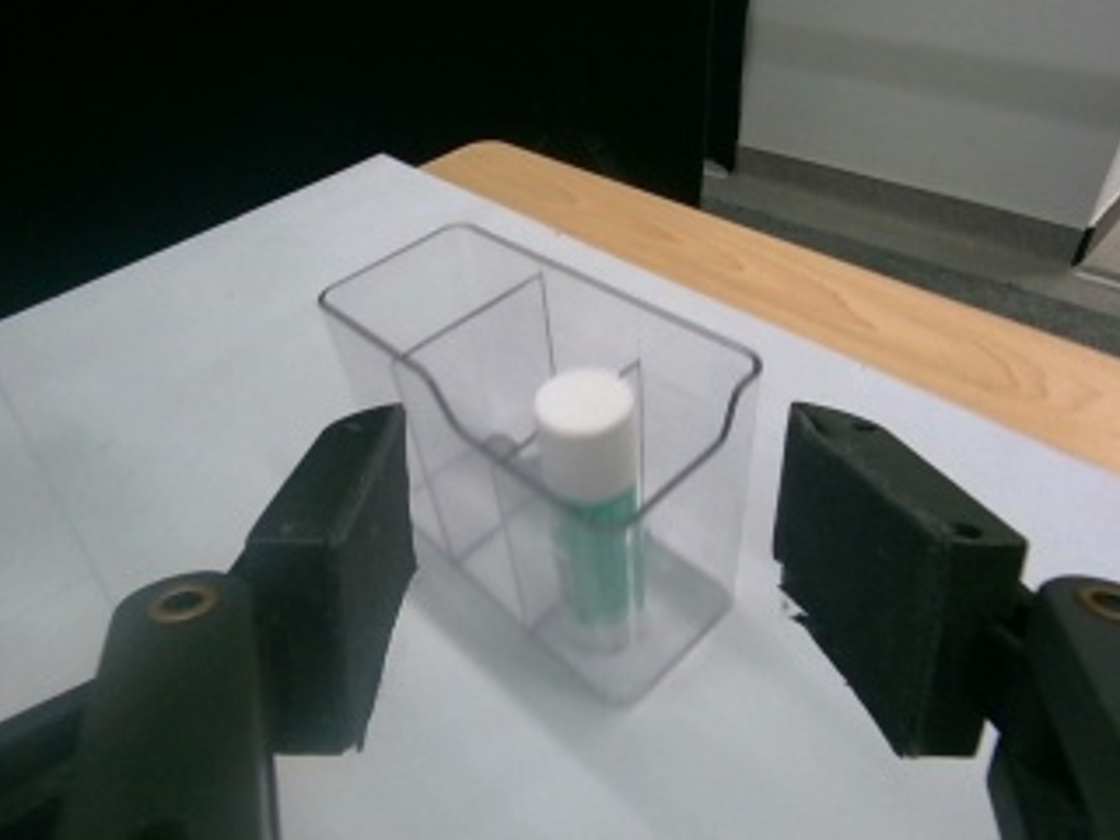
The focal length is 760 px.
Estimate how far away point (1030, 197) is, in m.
1.40
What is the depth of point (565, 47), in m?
1.38
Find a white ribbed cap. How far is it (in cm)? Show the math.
Pixel: (582, 400)
Edges: (540, 435), (635, 435)
Size in pixels = 635 − 540 = 95 px
Physical size ≈ 2.3 cm
Distance from the camera = focal length × physical size / size in pixels = 760 × 2.3 / 95 = 18.4 cm
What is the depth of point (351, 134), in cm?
111.2
